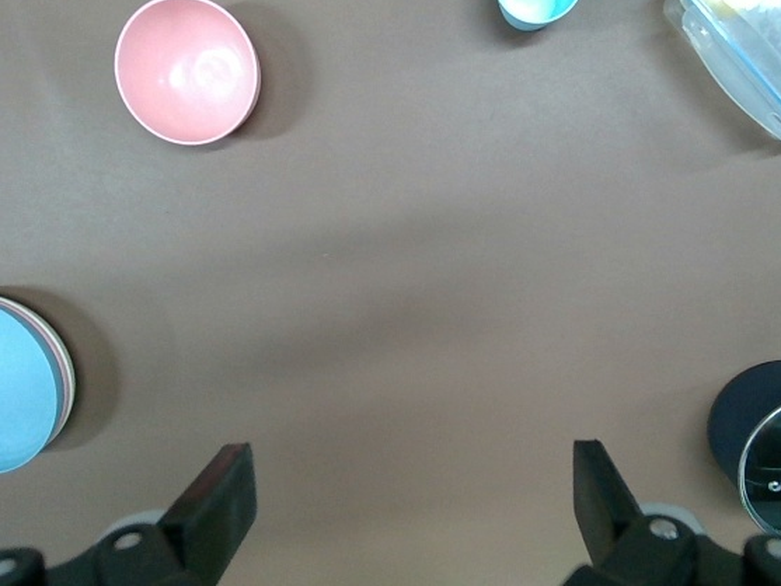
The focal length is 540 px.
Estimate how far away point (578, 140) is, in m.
0.553
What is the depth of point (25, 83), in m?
0.566
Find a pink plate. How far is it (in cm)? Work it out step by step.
Position in the image: (188, 82)
Edges: (123, 100), (249, 38)
Size in pixels = sqrt((249 - 123)^2 + (100 - 38)^2) = 140 px
Actual size ≈ 13.4 cm
Distance from the camera = focal length * actual size / size in pixels = 540 * 13.4 / 140 = 51.7 cm
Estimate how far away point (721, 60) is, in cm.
49.9
